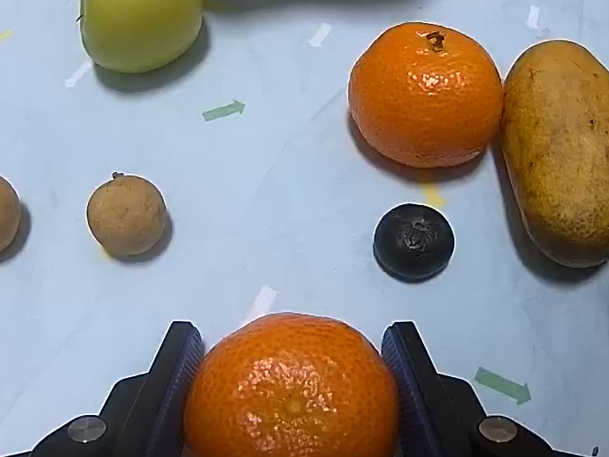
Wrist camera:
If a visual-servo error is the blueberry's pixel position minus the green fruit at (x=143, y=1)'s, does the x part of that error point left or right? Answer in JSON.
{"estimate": "right"}

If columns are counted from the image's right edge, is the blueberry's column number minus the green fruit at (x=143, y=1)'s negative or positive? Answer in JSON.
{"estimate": "negative"}

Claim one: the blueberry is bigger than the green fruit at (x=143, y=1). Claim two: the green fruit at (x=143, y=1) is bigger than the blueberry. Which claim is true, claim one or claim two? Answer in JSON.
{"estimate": "claim two"}

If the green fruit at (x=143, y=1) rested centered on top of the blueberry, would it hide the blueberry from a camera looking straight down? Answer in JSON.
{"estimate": "yes"}

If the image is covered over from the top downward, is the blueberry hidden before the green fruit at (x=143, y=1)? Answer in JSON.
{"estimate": "no"}

